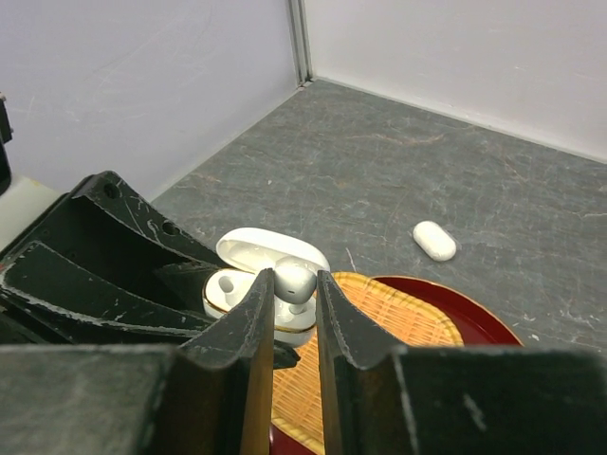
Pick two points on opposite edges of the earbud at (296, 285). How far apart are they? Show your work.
Real span ~ 1.8 cm
Endpoints: (276, 264), (309, 298)
Apparent span = sqrt((309 - 276)**2 + (298 - 264)**2) = 47 px
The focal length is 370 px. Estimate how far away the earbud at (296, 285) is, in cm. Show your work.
Distance = focal length * real span / apparent span = 370 * 1.8 / 47 = 14.2 cm
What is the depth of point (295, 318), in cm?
16.0
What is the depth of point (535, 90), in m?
0.615
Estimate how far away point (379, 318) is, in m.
0.443
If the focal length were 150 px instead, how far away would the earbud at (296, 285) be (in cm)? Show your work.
Distance = focal length * real span / apparent span = 150 * 1.8 / 47 = 5.7 cm
